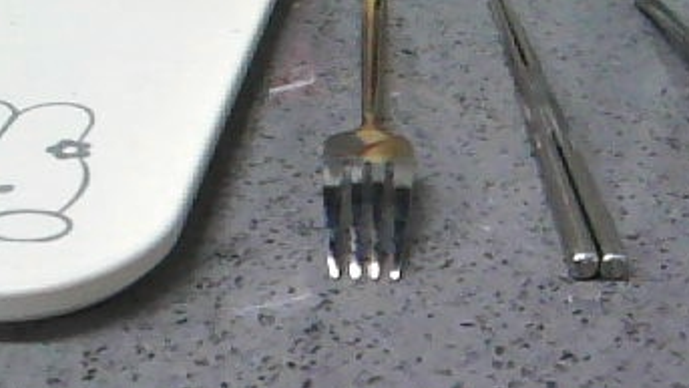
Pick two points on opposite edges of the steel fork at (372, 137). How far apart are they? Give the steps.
Actual size ≈ 2.0 cm
Opposite edges: (328, 137), (404, 137)
Apparent size = 404 - 328 = 76 px
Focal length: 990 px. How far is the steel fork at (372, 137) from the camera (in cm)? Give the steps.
Depth = focal length × actual size / apparent size = 990 × 2.0 / 76 = 26.1 cm
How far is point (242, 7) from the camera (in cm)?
36.5
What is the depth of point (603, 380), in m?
0.21
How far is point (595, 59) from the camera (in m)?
0.35
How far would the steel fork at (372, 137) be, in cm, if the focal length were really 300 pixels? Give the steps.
Depth = focal length × actual size / apparent size = 300 × 2.0 / 76 = 7.9 cm
